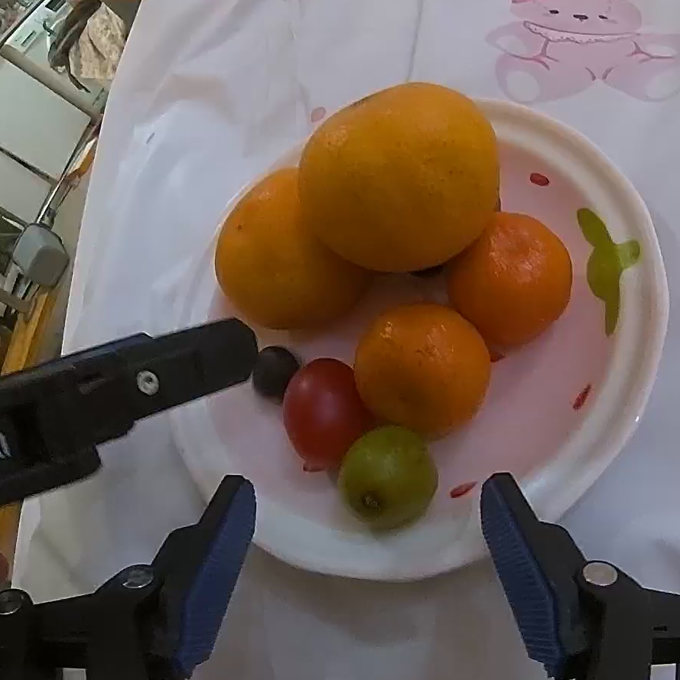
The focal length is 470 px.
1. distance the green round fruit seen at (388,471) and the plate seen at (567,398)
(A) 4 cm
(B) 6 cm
(B)
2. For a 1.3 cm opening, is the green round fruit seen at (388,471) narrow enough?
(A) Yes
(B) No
(B)
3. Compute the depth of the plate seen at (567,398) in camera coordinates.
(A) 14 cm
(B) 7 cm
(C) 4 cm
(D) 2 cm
(A)
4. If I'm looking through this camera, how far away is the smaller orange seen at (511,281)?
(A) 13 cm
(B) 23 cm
(A)
